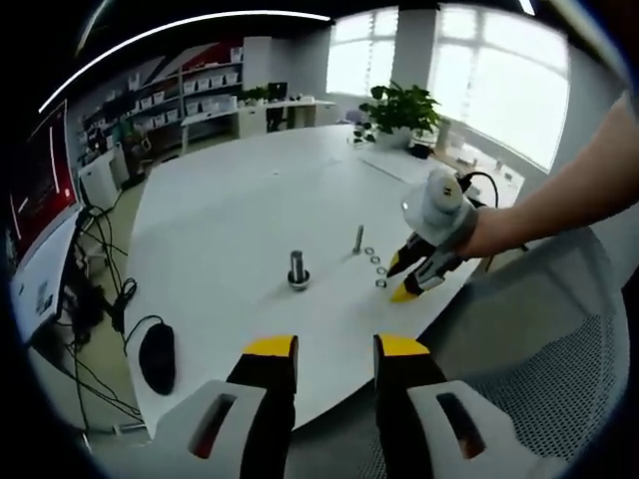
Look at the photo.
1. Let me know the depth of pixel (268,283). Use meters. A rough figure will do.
0.33 meters
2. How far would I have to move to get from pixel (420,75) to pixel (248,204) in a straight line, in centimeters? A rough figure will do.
298 centimeters
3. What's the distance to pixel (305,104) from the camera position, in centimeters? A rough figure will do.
275 centimeters
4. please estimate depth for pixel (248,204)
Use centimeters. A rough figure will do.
50 centimeters
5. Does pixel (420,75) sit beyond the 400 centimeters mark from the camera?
nope
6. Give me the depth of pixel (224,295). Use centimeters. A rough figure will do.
31 centimeters
